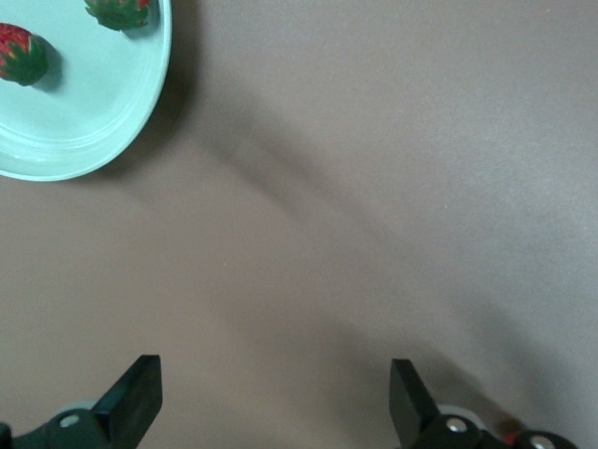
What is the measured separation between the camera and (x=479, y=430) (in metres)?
0.10

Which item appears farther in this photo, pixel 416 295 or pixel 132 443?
pixel 416 295

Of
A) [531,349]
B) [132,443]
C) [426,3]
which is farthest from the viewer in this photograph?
[531,349]

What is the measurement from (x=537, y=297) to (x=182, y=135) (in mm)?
266

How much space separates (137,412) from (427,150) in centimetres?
20.6

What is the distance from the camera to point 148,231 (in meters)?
0.28

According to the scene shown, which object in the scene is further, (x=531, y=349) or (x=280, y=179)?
(x=531, y=349)

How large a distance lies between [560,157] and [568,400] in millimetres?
195

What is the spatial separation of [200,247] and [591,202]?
260 millimetres

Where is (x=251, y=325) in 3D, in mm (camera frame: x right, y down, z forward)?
(-37, 79, 304)

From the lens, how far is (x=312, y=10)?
0.22 m

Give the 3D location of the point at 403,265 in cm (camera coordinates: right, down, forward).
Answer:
(7.3, 2.8, 27.1)

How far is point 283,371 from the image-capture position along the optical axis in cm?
31.8

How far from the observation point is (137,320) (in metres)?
0.32

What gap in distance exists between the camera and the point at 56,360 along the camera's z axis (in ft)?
1.12

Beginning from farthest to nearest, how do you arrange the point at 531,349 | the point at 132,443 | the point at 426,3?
the point at 531,349
the point at 426,3
the point at 132,443

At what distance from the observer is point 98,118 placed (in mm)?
252

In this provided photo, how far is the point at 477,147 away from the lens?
0.777 ft

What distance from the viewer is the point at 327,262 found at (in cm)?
27.7

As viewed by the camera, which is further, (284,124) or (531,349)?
(531,349)

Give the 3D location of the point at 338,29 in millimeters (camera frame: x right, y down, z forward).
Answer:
(22, -111, 223)

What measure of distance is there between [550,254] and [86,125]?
0.32 m

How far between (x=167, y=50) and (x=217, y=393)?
0.886 ft
